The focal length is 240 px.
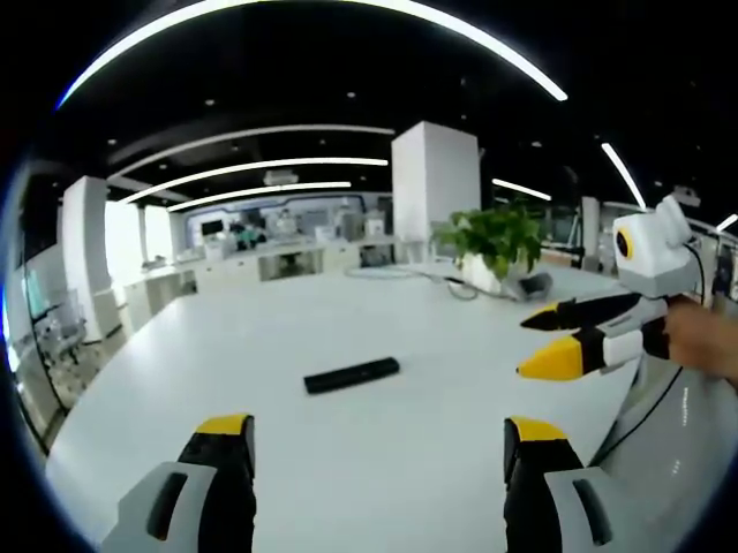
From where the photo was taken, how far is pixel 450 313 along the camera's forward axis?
61.6cm

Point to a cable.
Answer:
(392,274)

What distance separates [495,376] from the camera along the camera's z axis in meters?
0.350

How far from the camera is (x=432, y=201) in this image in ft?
10.053

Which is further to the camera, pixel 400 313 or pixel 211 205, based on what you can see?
pixel 211 205

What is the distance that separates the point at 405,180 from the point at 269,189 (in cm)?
313.4

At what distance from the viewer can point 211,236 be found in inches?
152.48

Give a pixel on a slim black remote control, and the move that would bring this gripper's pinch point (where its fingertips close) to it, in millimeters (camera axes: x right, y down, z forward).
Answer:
(352, 375), offset (-43, 66, 236)

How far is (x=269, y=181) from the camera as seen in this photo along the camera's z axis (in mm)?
4391

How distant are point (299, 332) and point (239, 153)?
4675 mm

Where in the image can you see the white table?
(346, 311)

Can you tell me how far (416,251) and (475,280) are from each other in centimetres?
254.9

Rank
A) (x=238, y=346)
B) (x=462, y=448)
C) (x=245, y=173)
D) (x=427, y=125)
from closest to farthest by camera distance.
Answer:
(x=462, y=448), (x=238, y=346), (x=427, y=125), (x=245, y=173)

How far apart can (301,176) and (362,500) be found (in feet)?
18.673

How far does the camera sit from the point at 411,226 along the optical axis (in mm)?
3493

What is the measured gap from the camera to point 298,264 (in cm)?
366.8

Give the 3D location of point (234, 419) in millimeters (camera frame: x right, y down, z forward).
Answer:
(-63, 52, 82)

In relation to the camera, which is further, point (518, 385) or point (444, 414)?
point (518, 385)

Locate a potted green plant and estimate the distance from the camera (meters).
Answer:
[496, 240], 0.661 meters

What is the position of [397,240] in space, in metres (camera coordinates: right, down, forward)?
(0.210, -0.819, 3.384)

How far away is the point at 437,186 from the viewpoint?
118.68 inches
